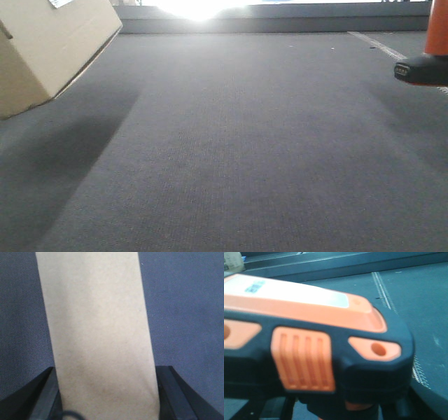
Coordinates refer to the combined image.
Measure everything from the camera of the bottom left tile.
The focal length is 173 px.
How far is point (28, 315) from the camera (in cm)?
28.4
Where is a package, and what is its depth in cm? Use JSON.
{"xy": [97, 329], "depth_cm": 8.8}
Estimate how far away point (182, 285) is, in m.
0.392
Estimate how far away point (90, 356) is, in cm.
8.6
